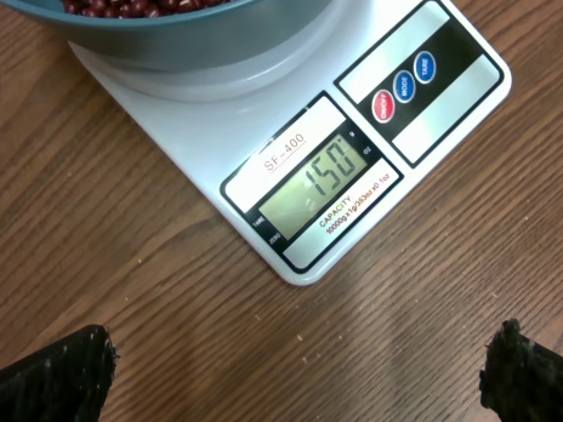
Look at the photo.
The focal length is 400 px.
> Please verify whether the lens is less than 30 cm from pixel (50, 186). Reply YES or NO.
YES
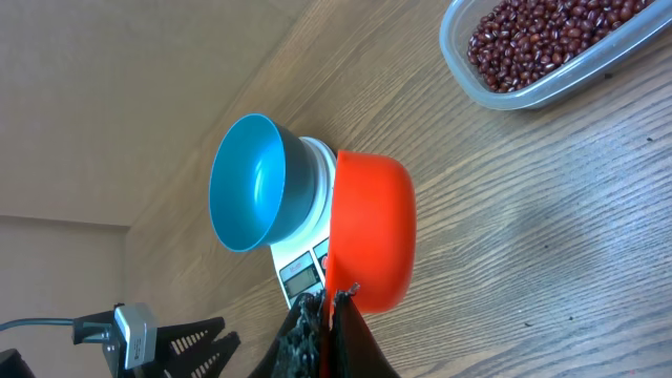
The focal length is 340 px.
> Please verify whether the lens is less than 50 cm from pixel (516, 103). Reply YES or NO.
YES
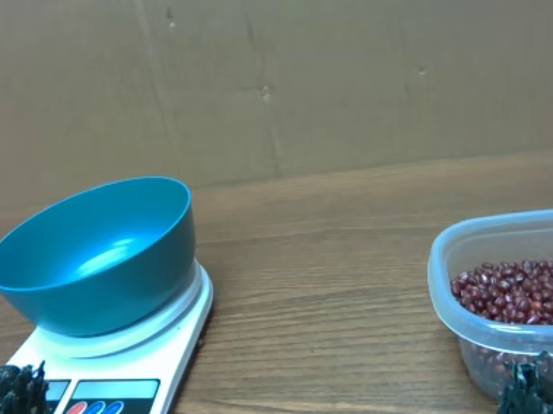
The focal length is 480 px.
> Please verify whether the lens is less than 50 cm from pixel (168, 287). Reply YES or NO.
YES
